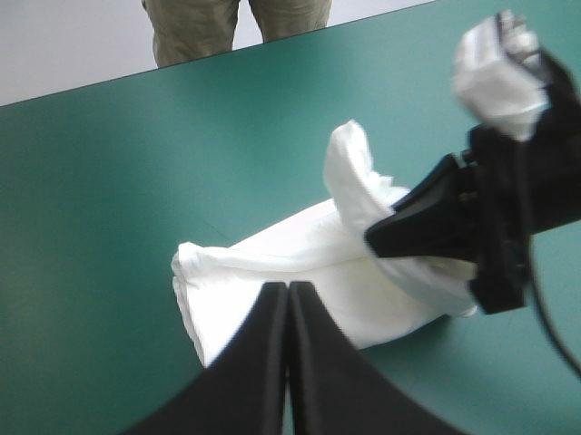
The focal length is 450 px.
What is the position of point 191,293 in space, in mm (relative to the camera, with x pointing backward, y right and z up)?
(-428, -91, -93)

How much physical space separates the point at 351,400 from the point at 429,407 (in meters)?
0.364

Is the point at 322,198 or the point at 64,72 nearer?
the point at 322,198

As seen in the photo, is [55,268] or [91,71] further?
[91,71]

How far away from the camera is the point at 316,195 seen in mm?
488

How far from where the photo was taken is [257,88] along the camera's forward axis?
56.9cm

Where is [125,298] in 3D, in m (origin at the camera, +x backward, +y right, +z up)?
(-0.428, -0.153, -0.098)

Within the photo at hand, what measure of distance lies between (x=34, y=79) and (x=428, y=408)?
5.609 ft

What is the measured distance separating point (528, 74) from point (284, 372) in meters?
0.218

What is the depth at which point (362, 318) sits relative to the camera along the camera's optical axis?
41.4cm

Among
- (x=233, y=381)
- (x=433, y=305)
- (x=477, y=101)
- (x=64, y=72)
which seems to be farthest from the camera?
(x=64, y=72)

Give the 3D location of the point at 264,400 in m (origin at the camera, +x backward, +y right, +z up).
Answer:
(-0.067, -0.003, -0.030)

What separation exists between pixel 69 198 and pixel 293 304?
0.450 m

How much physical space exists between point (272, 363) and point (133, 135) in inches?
19.45

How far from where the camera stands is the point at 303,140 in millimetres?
525

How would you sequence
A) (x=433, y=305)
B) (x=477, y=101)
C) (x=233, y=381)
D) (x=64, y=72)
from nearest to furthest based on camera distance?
(x=233, y=381)
(x=477, y=101)
(x=433, y=305)
(x=64, y=72)

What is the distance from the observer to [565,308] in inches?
16.68

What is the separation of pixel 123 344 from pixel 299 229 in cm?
19.7

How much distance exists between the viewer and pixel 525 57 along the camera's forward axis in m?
0.243

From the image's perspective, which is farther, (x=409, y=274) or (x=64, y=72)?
(x=64, y=72)

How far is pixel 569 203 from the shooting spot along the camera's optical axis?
0.809 feet

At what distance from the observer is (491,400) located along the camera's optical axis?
0.384 m

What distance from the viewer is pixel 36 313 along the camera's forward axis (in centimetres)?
42.1
